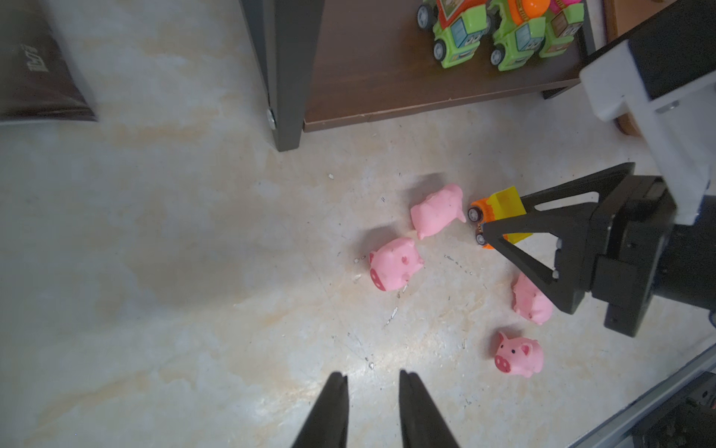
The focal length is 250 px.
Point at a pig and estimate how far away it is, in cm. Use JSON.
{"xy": [433, 213], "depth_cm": 19.0}
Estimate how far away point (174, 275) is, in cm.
15.4
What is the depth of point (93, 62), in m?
0.144
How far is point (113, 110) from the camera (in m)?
0.147
